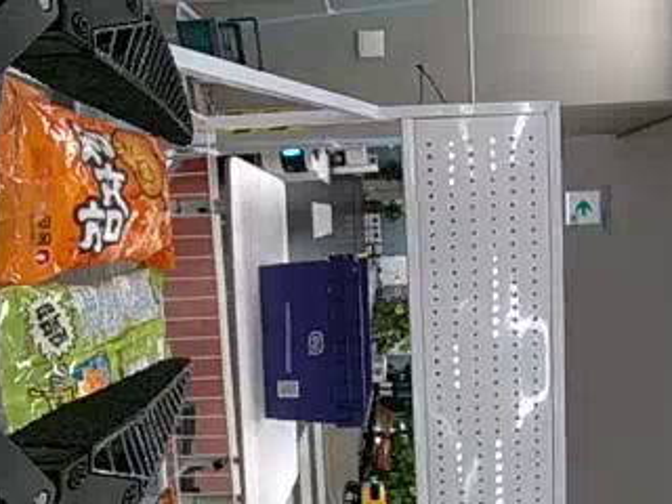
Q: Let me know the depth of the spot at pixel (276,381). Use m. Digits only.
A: 1.47
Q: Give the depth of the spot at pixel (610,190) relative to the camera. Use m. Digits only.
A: 2.87
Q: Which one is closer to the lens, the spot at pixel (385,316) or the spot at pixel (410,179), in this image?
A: spot at pixel (410,179)
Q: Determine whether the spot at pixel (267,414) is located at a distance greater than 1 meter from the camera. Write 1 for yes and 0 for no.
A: 1
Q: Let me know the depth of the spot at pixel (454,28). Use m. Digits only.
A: 2.09
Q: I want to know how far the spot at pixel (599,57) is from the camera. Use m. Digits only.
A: 2.00
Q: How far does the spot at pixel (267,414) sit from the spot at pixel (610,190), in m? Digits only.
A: 2.64
